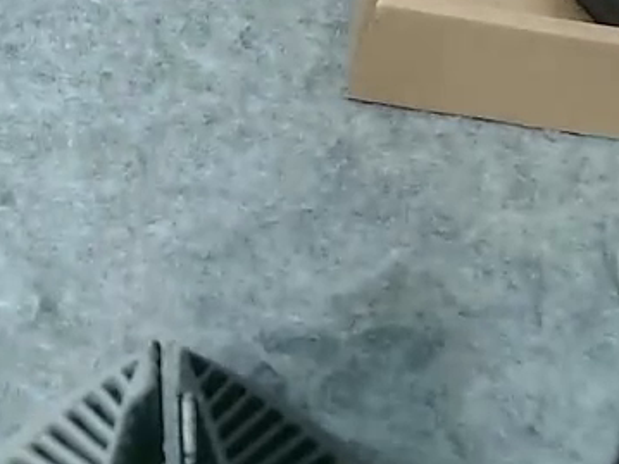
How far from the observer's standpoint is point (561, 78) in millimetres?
217

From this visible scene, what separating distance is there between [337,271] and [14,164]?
9.0 cm

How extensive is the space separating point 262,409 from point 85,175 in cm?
11.3

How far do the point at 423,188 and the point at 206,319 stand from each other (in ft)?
0.23

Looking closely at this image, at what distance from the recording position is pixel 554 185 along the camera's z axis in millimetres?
218

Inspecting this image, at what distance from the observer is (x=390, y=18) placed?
0.669 ft

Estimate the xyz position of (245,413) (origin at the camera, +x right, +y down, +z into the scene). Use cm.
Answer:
(-0.9, 2.7, 11.4)

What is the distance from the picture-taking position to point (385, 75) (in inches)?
8.64

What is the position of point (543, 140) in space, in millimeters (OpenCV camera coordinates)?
(66, -26, 227)

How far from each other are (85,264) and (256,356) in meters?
0.05

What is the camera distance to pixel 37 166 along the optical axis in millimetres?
204

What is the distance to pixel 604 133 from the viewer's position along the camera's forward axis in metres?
0.23

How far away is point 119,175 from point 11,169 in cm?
2.9

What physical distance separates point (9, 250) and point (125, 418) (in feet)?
0.33

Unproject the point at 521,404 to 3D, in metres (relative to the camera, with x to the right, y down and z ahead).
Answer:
(0.050, 0.041, 0.186)

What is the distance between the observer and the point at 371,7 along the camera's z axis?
20.3 cm

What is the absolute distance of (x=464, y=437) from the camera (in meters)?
0.18

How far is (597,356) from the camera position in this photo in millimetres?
194
